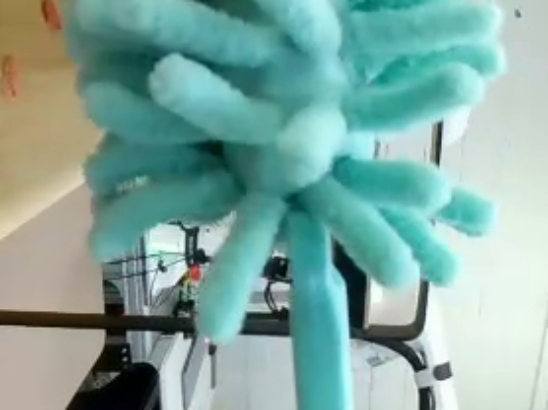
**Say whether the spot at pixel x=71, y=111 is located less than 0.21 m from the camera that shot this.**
No.

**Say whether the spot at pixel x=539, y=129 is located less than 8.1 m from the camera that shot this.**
Yes.

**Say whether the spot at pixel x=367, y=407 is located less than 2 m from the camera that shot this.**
No.

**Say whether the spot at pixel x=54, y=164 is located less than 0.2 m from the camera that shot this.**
No.

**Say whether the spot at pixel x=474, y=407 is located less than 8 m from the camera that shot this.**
Yes.

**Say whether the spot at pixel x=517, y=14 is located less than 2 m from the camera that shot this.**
No.

